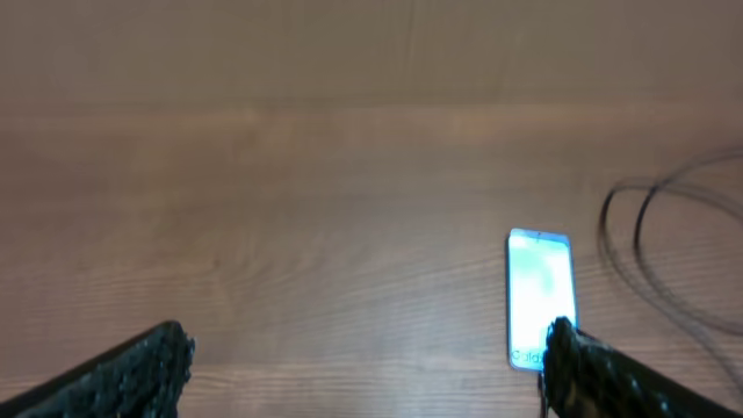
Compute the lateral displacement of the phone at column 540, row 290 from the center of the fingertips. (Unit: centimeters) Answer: 19.4 centimeters right
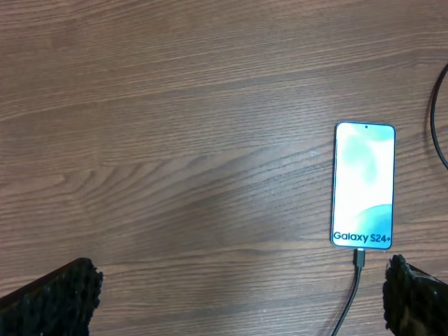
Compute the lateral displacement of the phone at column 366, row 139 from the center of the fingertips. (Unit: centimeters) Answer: 15.4 centimeters right
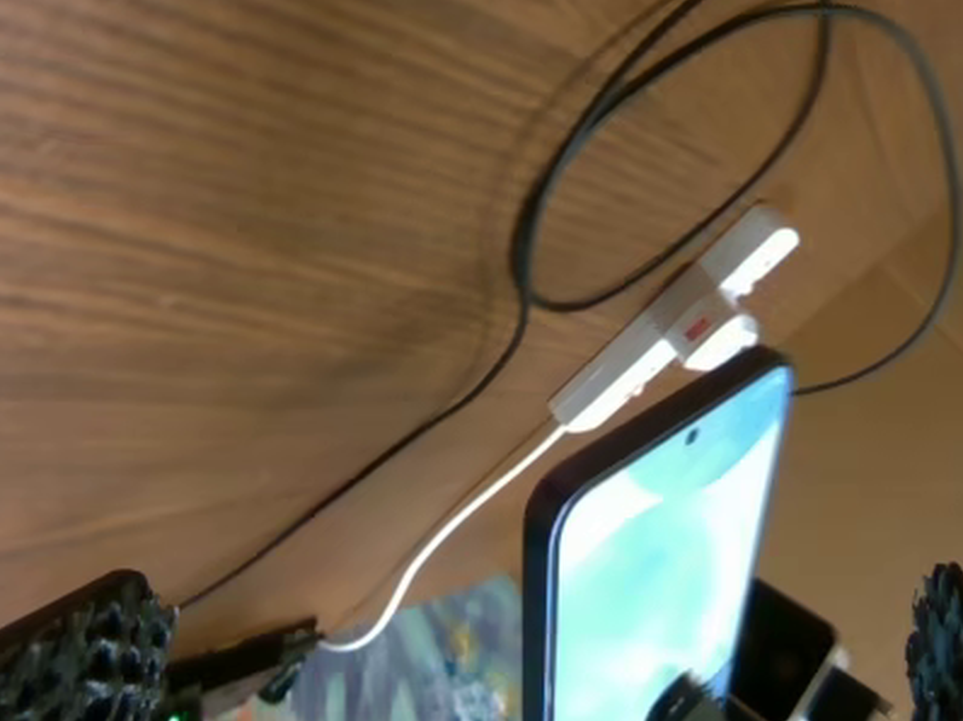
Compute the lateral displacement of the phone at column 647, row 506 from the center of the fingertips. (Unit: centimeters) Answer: 2.0 centimeters right
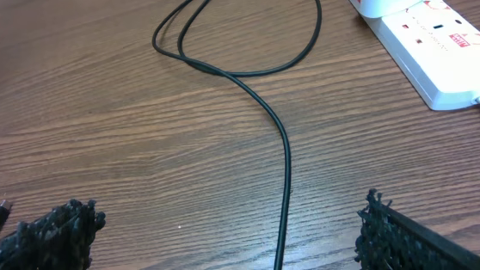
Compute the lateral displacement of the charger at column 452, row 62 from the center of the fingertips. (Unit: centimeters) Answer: 17.1 centimeters right
